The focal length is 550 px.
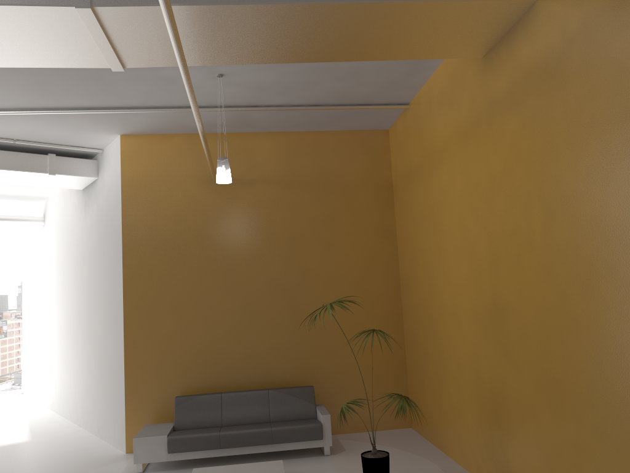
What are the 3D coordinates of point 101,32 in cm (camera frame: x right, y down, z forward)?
(-158, -151, 404)

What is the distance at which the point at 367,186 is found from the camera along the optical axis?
834 cm

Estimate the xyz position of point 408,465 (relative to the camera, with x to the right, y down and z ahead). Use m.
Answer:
(1.07, 2.61, 6.22)

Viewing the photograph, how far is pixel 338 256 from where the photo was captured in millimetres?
8159

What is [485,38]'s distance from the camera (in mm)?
4708

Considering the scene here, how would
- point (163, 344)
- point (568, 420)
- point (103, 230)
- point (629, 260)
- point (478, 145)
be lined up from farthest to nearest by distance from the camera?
1. point (103, 230)
2. point (163, 344)
3. point (478, 145)
4. point (568, 420)
5. point (629, 260)

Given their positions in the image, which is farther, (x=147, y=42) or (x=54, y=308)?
(x=54, y=308)

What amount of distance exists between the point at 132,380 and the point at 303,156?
4.06 metres

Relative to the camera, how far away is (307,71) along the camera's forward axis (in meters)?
6.16

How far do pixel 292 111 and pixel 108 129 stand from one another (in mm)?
2634

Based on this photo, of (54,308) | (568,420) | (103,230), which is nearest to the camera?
(568,420)

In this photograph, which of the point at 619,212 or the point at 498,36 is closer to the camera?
the point at 619,212

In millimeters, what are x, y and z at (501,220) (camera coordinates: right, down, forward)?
(1665, -146, 4882)

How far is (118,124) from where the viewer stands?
756 centimetres

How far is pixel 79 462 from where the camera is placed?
7161mm

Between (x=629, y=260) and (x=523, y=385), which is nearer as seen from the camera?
(x=629, y=260)

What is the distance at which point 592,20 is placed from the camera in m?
3.50

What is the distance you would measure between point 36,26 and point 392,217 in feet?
18.2

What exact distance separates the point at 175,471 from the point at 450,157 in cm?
488

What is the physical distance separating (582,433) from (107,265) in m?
6.83

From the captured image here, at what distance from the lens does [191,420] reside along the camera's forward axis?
7.16 m

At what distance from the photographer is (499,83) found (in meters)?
4.79

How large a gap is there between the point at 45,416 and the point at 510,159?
9990 millimetres
